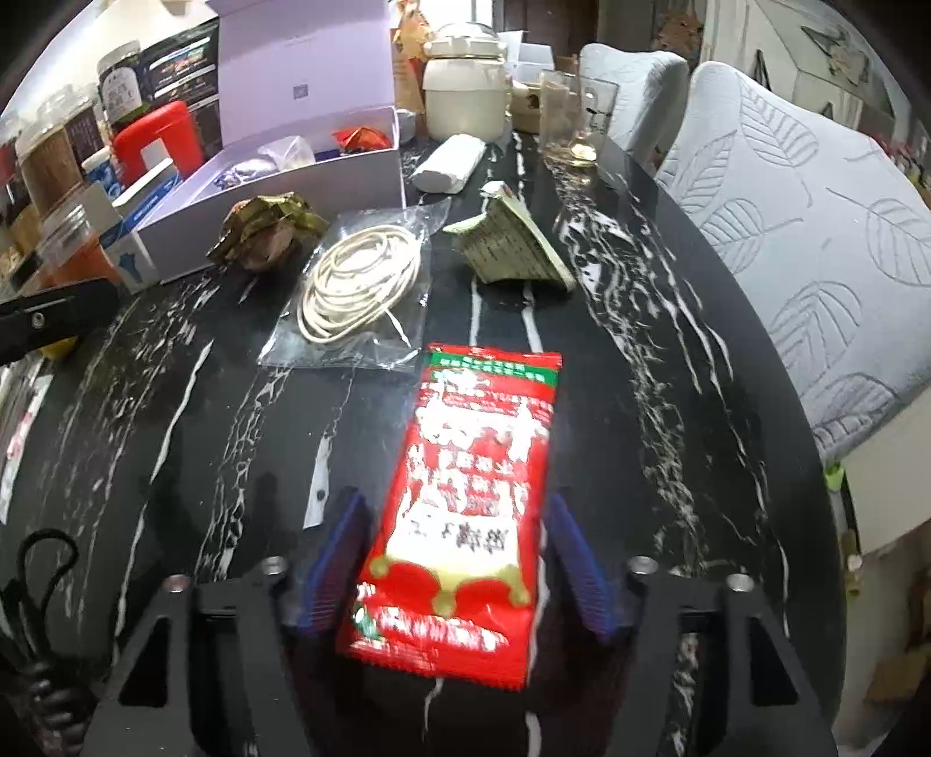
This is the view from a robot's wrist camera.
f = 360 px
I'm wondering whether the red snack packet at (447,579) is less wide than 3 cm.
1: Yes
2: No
2: No
